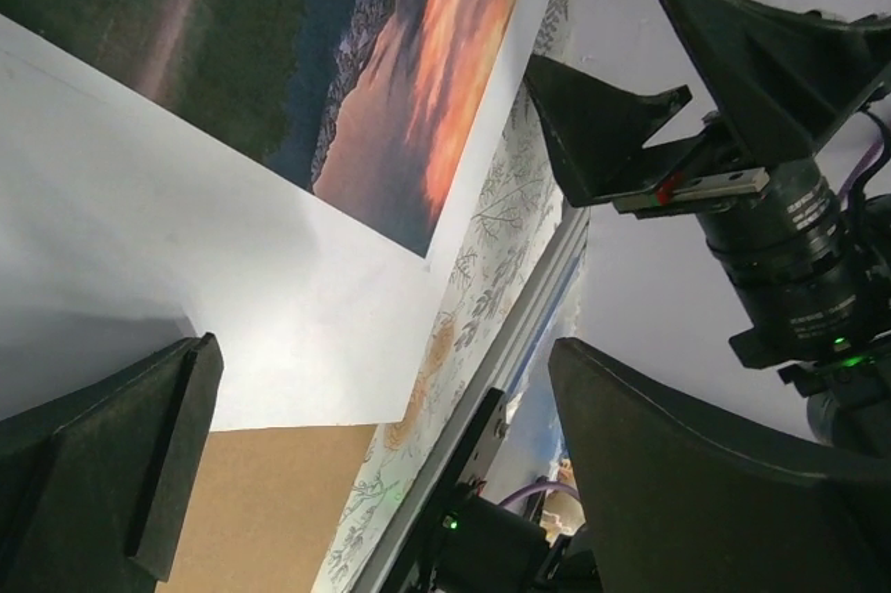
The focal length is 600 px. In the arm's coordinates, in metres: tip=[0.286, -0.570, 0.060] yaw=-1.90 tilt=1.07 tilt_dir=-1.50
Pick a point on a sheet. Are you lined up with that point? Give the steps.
Sheet: at (46, 227)
Where the gripper would land, going straight down: (258, 298)
Error right in the picture ≈ -0.051 m
Error up in the picture ≈ 0.043 m
Picture right, in the arm's axes = (cos(yaw), sin(yaw)) = (cos(-1.90), sin(-1.90)) = (-0.323, -0.946)
Picture up, in the arm's axes = (-sin(yaw), cos(yaw)) = (0.946, -0.323)
Move = error right × picture right + error up × picture up = -0.051 × (-0.323, -0.946) + 0.043 × (0.946, -0.323) = (0.057, 0.034) m
Goal = tip + move = (0.286, -0.570) + (0.057, 0.034) = (0.343, -0.536) m
Distance to move = √(0.057² + 0.034²) = 0.066 m
Lined up (within 0.02 m)? 0.066 ≥ 0.02, so no
